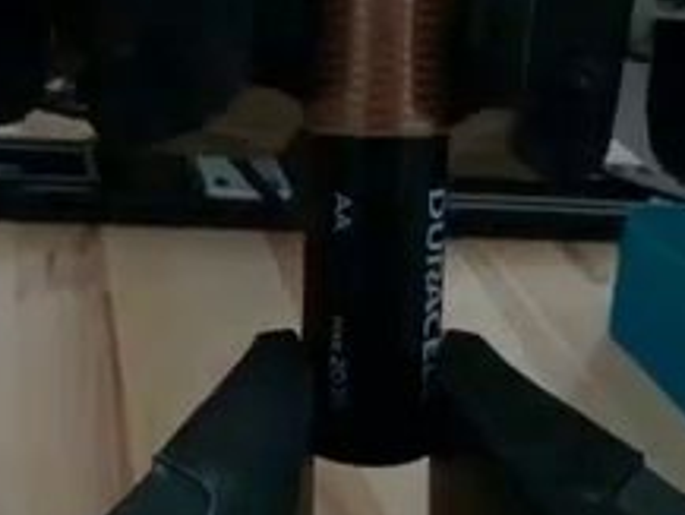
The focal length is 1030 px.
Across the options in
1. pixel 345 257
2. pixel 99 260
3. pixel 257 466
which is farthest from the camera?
pixel 99 260

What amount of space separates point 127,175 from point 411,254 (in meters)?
0.491

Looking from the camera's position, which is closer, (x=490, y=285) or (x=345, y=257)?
(x=345, y=257)

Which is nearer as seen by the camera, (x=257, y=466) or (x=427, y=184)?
(x=257, y=466)

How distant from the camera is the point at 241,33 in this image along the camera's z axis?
0.333ft

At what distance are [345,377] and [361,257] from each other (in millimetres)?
12

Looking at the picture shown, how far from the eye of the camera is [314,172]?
101 millimetres

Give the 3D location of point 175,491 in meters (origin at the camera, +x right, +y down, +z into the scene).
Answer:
(-0.012, 0.016, 0.071)

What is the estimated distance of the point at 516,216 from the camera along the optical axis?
635mm

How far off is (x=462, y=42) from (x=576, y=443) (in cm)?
4.3

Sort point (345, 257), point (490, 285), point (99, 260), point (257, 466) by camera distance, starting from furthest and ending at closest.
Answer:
point (490, 285), point (99, 260), point (345, 257), point (257, 466)

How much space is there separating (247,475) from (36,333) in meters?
0.404

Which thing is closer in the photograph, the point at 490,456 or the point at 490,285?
the point at 490,456

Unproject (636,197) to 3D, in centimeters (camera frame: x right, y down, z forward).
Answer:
(19.3, -4.0, 69.3)

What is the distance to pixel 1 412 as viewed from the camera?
40.4cm

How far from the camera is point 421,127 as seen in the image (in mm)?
102

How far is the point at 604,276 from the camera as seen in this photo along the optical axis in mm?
612

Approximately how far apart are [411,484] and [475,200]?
0.851 feet

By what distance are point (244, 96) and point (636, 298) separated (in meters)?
0.451

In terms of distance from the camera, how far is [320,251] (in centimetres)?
10.1

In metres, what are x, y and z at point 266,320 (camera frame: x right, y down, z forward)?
(-0.038, 0.030, 0.501)

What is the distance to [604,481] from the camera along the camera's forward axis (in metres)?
0.074

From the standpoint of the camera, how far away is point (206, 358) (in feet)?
1.514
